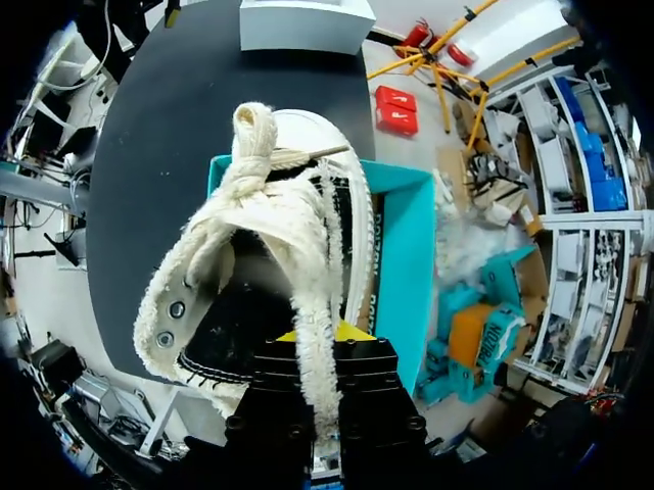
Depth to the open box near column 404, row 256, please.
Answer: About 32.9 cm
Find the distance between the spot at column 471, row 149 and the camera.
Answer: About 141.9 cm
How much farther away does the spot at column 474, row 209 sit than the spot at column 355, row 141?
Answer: About 89.8 cm
